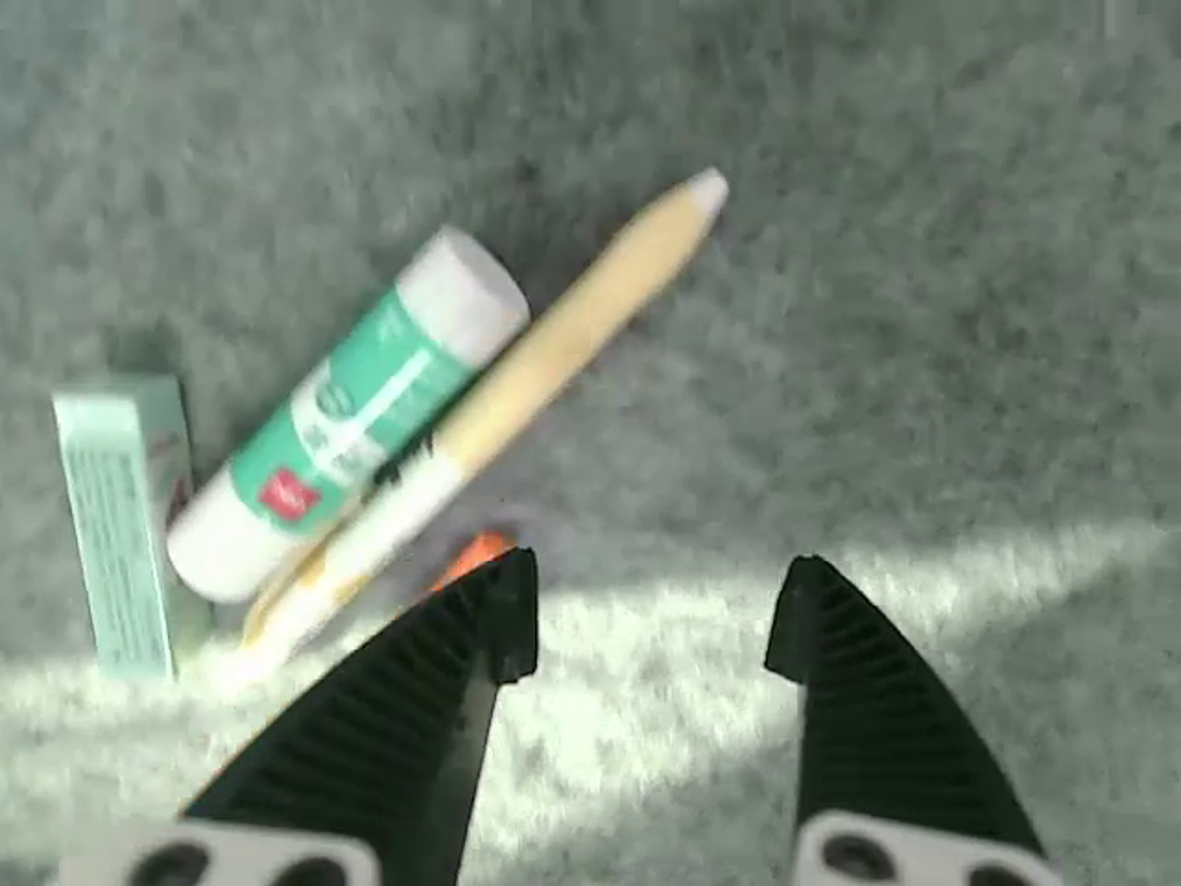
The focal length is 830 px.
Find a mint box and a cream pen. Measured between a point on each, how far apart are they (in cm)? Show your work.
Mint box: pixel (115, 525), depth ≈ 15.5 cm
Cream pen: pixel (554, 342), depth ≈ 14.7 cm
Offset across the image ≈ 8.8 cm
Depth offset = 15.5 - 14.7 = 0.8 cm
Straight-line distance = sqrt(offset across the image^2 + depth offset^2) = sqrt(8.8^2 + 0.8^2) = 8.8 cm
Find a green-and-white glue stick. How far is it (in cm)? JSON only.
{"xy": [353, 438], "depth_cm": 14.6}
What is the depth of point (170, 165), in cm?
14.8
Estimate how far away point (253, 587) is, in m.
0.161
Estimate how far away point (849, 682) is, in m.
0.101
